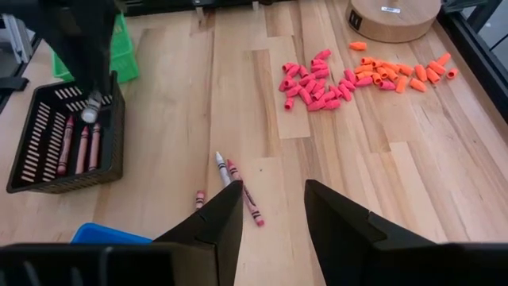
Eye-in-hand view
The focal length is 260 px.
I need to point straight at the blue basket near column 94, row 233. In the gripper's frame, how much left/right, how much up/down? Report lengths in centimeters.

16.1 left, then 11.0 down

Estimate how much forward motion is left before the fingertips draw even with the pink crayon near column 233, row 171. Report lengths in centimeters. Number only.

18.9

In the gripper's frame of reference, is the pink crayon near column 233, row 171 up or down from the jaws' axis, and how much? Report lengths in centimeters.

8.5 down

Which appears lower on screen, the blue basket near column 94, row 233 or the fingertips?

the blue basket near column 94, row 233

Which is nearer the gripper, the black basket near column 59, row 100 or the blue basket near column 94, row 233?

blue basket

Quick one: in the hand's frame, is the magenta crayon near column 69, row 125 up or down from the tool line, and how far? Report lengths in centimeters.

4.7 down

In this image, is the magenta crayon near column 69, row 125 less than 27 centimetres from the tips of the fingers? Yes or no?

no

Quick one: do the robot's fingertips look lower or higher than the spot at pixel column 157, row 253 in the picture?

higher

